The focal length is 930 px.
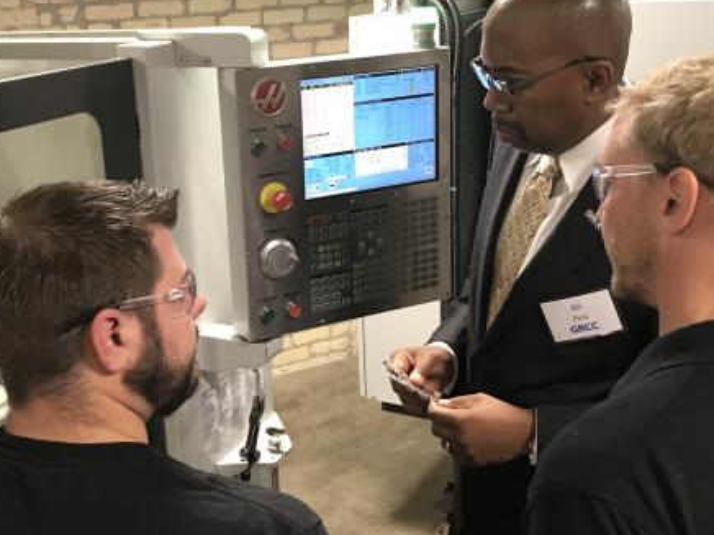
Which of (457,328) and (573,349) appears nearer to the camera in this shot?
(573,349)

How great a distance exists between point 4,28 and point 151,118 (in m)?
2.16

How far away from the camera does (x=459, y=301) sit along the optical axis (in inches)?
77.0

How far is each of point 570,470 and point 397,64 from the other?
827mm

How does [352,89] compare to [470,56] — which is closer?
[352,89]

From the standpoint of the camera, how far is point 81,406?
866 millimetres

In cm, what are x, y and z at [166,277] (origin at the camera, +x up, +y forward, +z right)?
(-1, 93, -19)

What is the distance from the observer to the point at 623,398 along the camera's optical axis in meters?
0.92

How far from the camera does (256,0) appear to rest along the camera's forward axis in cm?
373

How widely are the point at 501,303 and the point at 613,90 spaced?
1.26 ft

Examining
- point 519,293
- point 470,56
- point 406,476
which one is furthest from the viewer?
point 406,476

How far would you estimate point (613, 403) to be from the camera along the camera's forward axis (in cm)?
92

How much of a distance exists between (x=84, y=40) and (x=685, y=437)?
3.55 feet

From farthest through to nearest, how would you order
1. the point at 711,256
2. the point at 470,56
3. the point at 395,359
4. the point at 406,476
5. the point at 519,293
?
the point at 406,476
the point at 470,56
the point at 395,359
the point at 519,293
the point at 711,256

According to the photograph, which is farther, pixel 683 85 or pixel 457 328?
pixel 457 328

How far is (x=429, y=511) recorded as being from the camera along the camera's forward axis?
3107 mm

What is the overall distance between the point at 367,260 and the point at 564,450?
726 mm

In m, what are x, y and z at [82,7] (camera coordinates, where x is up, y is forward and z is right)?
(0.97, 3.38, -1.02)

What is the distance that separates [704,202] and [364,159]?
691 mm

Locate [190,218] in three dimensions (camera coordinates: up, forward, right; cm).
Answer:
(8, 150, -27)

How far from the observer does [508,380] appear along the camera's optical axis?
1547 millimetres

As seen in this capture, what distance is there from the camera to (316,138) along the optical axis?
148 cm

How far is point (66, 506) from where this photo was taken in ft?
2.63
